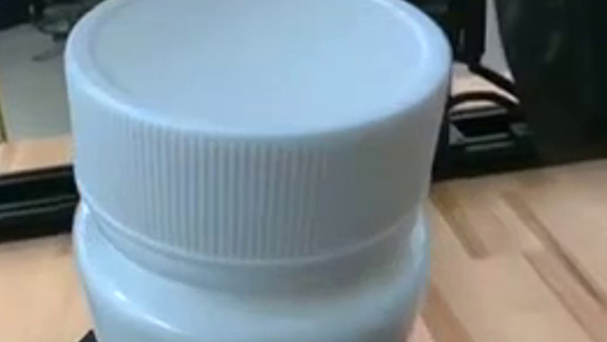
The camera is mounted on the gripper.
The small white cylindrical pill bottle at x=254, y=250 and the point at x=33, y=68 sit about 346.6 centimetres from each other.
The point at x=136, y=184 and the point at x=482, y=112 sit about 54.4 centimetres from each other.
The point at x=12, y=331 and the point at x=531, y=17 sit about 39.0 centimetres from each other.
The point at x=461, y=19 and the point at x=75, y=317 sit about 29.6 centimetres from each other.
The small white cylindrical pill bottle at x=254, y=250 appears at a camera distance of 6.2 centimetres.
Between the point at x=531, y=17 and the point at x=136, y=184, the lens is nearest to the point at x=136, y=184.
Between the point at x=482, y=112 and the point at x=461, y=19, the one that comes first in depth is the point at x=461, y=19.
